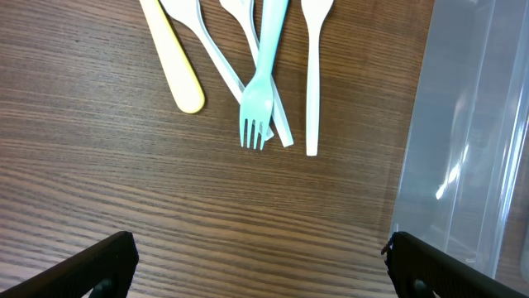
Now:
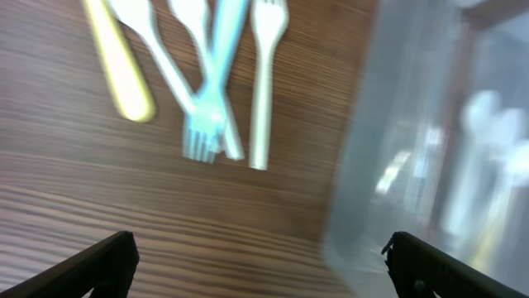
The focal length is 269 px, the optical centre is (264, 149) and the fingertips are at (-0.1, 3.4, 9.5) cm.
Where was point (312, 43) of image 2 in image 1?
[363, 19]
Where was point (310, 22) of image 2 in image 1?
out of view
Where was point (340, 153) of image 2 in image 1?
[401, 136]
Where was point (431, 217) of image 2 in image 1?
[522, 206]
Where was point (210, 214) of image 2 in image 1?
[265, 202]
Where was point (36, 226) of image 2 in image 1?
[109, 213]
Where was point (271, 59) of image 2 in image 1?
[319, 40]
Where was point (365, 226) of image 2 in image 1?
[436, 215]
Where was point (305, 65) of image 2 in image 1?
[357, 44]
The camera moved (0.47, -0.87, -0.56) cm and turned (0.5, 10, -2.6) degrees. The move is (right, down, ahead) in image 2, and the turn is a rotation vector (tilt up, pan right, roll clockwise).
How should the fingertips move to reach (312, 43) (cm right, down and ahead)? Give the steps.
Same point in image 1: (363, 19)
Lens distortion: small
Without the rotation = (363, 19) rotated by (-0.5, -10, 2.6) degrees = (317, 31)
Disparity in y = 31 − 43 = -12 px
Pixels from centre = 31 − 149 = -118 px
Depth = (focal length × move down − pixels from centre × move ahead) ÷ disparity = (269 × (-0.87) − (-118) × (-0.56)) ÷ (-12) = (-234.03 − 66.08) ÷ (-12) = -300.11 ÷ (-12) = 25.0 cm
Right of the camera = (x − centre x) × depth ÷ focal length = (312 − 264) × 25.0 ÷ 269 = 4.5 cm
Down from the camera = (y − centre y) × depth ÷ focal length = (43 − 149) × 25.0 ÷ 269 = -9.9 cm
Offset = (right, down, depth) − fingertips = (4.5, -9.9, 25.0) − (-0.1, 3.4, 9.5) = (4.6, -13.3, 15.5) cm
Between the fingers? no
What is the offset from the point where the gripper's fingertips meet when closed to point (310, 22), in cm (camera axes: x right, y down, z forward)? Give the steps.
Same point in image 1: out of view, so can't triangulate
Estimated depth ≈ 24.3 cm
Right of the camera = (x − centre x) × depth ÷ focal length = (310 − 264) × 24.3 ÷ 269 = 4.2 cm
Down from the camera = (y − centre y) × depth ÷ focal length = (22 − 149) × 24.3 ÷ 269 = -11.5 cm
Offset = (right, down, depth) − fingertips = (4.2, -11.5, 24.3) − (-0.1, 3.4, 9.5) = (4.3, -14.9, 14.8) cm
Between the fingers? no
